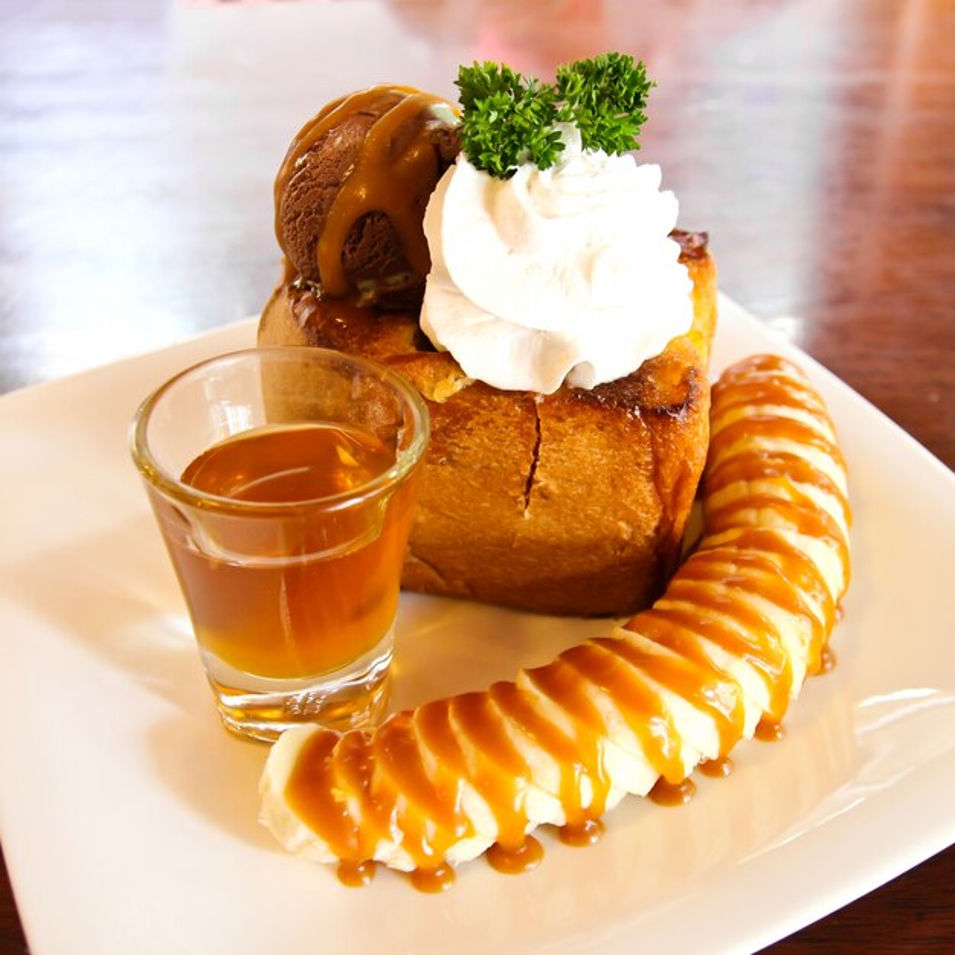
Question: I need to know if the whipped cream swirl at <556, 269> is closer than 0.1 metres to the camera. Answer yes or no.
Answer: no

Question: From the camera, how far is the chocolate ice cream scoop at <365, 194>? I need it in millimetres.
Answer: 330

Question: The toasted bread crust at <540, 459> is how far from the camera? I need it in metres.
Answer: 0.335

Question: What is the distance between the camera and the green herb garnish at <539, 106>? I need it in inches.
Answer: 12.5

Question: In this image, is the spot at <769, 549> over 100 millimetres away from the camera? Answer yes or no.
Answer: yes

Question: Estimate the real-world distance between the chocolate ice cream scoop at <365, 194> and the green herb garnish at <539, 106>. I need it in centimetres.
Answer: 3.8

